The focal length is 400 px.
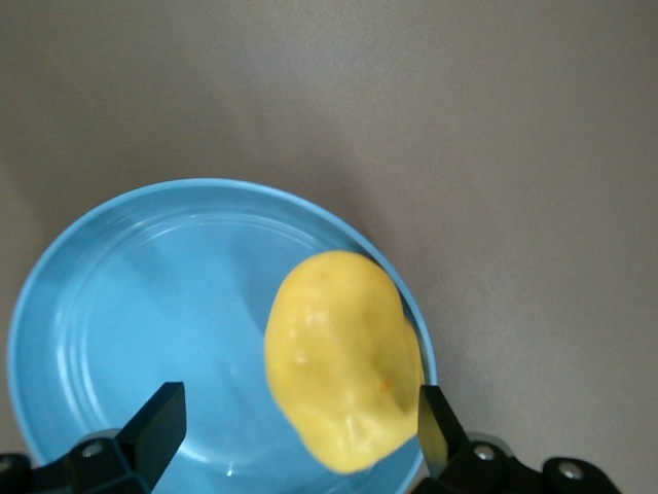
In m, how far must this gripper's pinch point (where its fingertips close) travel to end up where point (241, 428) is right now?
0.070

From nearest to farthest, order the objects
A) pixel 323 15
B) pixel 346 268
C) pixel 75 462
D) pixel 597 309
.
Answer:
pixel 75 462, pixel 346 268, pixel 323 15, pixel 597 309

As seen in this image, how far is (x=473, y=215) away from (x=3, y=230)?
0.768 feet

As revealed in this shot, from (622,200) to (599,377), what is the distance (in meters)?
0.092

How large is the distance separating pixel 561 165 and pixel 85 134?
225mm

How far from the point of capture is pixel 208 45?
179mm

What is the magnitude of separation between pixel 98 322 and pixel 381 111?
6.78 inches

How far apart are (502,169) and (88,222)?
0.188 m

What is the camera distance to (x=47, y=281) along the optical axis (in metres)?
0.179

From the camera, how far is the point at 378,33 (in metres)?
0.175

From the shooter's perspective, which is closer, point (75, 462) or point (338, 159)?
point (75, 462)

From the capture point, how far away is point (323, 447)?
15.7cm

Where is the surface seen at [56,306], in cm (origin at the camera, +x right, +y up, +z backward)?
(-13.2, -2.7, -18.8)

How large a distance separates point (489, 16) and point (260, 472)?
0.252m

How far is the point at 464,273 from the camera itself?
0.642 feet

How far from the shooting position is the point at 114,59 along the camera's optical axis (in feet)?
0.594

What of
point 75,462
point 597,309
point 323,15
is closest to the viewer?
point 75,462

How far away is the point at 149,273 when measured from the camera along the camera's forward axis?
19.2 centimetres

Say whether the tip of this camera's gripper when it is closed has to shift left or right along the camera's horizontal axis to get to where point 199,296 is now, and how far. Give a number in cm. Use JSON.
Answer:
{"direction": "left", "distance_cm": 5.4}

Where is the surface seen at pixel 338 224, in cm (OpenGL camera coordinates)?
(0.3, 1.0, -16.2)

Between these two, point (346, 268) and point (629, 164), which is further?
point (629, 164)

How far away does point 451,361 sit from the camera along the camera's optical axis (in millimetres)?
205

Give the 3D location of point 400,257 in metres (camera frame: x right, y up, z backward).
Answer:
(0.034, -0.004, -0.195)

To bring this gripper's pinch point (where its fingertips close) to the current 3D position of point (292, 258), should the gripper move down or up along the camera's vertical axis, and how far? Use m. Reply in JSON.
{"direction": "up", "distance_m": 0.055}

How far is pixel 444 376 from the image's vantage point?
0.207m

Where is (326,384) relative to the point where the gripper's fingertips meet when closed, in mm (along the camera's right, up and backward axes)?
(9, 9, 14)
